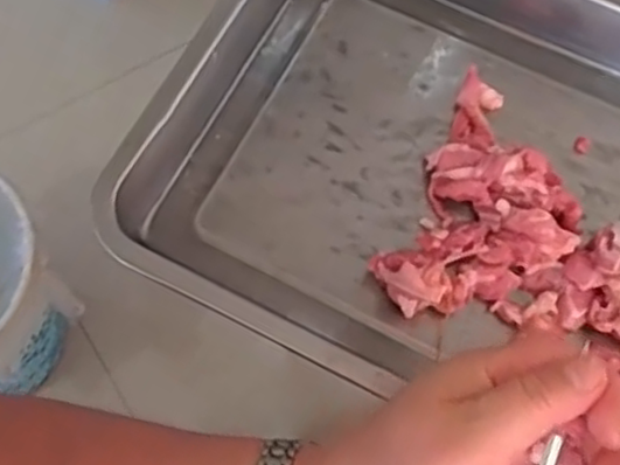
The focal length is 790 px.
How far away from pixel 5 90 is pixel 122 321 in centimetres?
43.2

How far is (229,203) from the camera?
464 mm

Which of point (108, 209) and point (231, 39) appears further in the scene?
point (231, 39)

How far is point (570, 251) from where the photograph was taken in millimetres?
445

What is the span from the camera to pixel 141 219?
440 mm

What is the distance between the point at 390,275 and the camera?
1.410 feet

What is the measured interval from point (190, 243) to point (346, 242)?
9.0 centimetres

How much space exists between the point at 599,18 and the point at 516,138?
0.302 feet

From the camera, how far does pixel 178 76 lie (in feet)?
1.462

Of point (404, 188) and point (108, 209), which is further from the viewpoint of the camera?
point (404, 188)

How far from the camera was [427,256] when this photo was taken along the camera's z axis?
440mm

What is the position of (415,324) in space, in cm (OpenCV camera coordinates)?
(5.7, 5.1, 43.9)

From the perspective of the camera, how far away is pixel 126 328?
96.6cm

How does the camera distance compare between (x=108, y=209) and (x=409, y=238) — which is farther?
(x=409, y=238)

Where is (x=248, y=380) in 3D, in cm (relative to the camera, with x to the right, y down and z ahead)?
(-7.7, 18.3, 96.2)

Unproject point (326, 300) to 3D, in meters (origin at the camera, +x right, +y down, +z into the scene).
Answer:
(0.009, 0.039, 0.445)

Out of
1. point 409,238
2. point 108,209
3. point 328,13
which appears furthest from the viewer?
point 328,13

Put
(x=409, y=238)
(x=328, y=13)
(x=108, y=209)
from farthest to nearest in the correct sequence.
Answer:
(x=328, y=13), (x=409, y=238), (x=108, y=209)

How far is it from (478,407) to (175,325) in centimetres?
72.5

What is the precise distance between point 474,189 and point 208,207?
0.154m

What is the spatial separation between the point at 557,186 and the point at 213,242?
0.656ft

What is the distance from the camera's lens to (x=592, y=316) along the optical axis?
1.429 ft

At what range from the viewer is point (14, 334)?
0.742 meters
